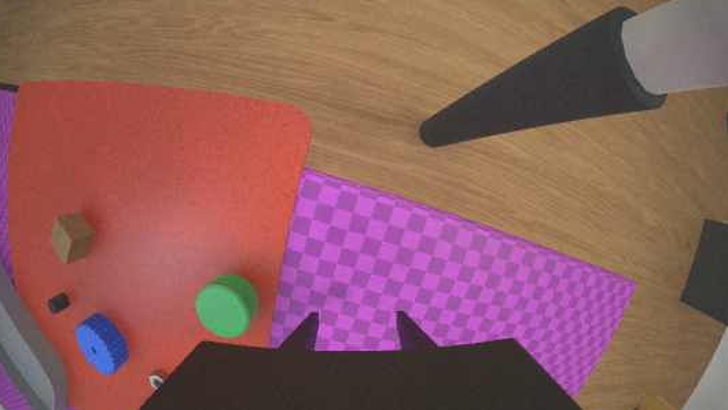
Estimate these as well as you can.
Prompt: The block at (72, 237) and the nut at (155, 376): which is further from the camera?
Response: The nut

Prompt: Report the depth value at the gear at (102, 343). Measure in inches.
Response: 5.9 inches

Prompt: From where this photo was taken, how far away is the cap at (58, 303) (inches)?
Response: 6.1 inches

